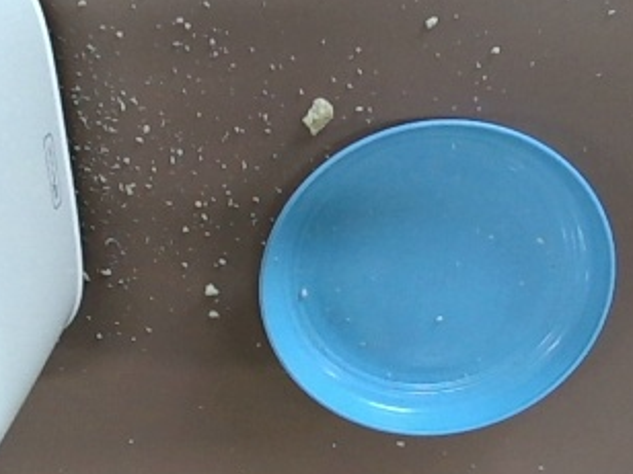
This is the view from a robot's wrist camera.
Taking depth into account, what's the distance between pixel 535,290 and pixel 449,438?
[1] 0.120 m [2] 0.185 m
1
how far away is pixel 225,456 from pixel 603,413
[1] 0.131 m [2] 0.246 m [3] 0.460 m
2
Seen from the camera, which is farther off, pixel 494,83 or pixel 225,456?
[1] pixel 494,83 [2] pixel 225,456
2
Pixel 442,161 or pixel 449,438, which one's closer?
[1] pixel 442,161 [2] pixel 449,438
1
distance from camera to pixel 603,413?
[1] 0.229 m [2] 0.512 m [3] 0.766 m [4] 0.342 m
2
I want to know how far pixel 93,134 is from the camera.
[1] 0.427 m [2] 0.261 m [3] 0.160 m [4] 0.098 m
1
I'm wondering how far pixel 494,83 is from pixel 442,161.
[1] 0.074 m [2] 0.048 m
2
